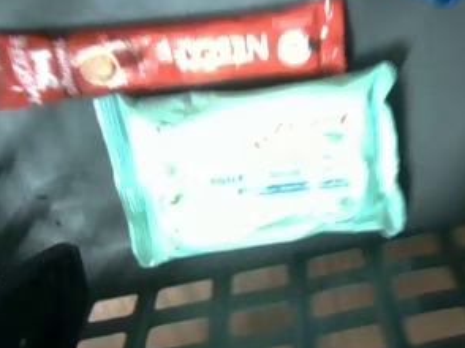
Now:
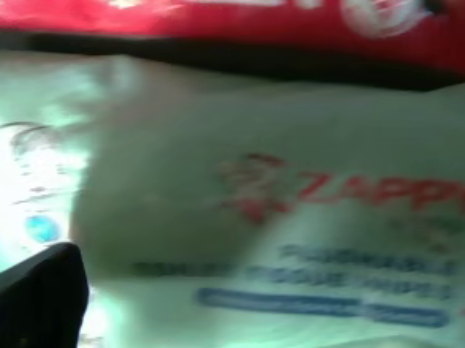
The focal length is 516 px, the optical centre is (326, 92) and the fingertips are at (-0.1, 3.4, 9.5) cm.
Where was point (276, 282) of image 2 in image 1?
[272, 178]
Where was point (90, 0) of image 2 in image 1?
[179, 70]
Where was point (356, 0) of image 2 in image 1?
[283, 51]
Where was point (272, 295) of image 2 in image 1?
[272, 185]
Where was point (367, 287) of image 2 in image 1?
[311, 172]
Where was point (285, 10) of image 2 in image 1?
[255, 61]
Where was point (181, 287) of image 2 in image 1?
[232, 188]
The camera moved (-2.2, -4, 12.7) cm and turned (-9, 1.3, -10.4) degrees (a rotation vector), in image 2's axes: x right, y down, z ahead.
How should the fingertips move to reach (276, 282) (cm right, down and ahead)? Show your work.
In image 1: (272, 178)
Lens distortion: small
Corrected for the turn = (272, 178) rotated by (9, -1.3, 10.4) degrees = (254, 85)
Shift in y = 85 - 282 = -197 px
Pixels from centre = 85 - 92 = -7 px
Depth = (focal length * move down - pixels from centre * move ahead) / shift = (516 * (-4) - (-7) * 12.7) / (-197) = (-2064 - (-88.9)) / (-197) = -1975.1 / (-197) = 10.0 cm
Right of the camera = (x - centre x) * depth / focal length = (276 - 326) * 10.0 / 516 = -1.0 cm
Down from the camera = (y - centre y) * depth / focal length = (282 - 92) * 10.0 / 516 = 3.7 cm
From the fingertips = (right, down, depth) - fingertips = (-1.0, 3.7, 10.0) - (-0.1, 3.4, 9.5) = (-0.9, 0.3, 0.5) cm
Between the fingers? yes
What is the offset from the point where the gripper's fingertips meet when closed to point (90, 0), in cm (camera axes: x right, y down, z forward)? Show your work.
In image 1: (179, 70)
Lens distortion: small
Corrected for the turn = (179, 70) rotated by (9, -1.3, 10.4) degrees = (177, -41)
Shift in x = 177 - 90 = 87 px
Pixels from centre = 177 - 326 = -149 px
Depth = (focal length * move right - pixels from centre * move ahead) / shift = (516 * (-2.2) - (-149) * 12.7) / 87 = (-1135.2 - (-1892.3)) / 87 = 757.1 / 87 = 8.7 cm
Right of the camera = (x - centre x) * depth / focal length = (90 - 326) * 8.7 / 516 = -4.0 cm
Down from the camera = (y - centre y) * depth / focal length = (0 - 92) * 8.7 / 516 = -1.6 cm
From the fingertips = (right, down, depth) - fingertips = (-4.0, -1.6, 8.7) - (-0.1, 3.4, 9.5) = (-3.9, -5.0, -0.8) cm
Between the fingers? no
